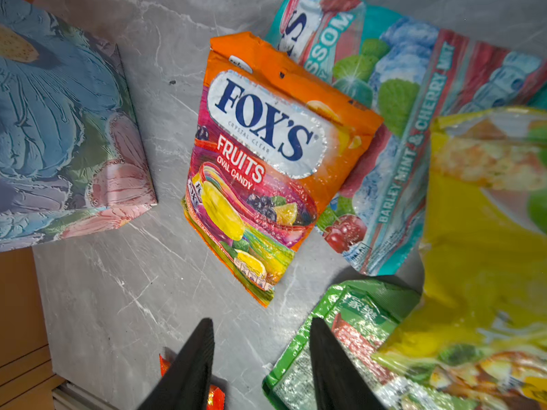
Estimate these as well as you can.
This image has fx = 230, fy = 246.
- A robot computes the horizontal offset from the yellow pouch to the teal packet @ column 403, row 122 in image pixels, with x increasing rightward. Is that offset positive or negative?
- Negative
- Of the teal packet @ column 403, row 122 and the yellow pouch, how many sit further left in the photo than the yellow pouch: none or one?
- One
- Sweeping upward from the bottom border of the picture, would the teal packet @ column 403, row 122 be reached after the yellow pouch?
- Yes
